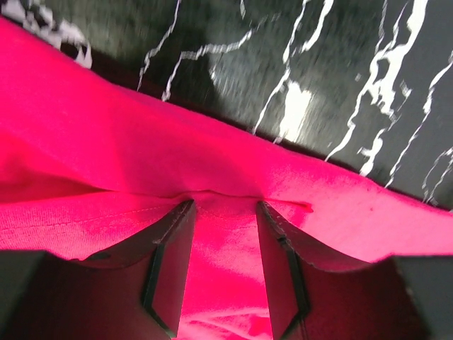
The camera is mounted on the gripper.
Operator: Sideways, where's the crimson cloth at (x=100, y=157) compared to the fingertips?
Robot: 0.056 metres left.
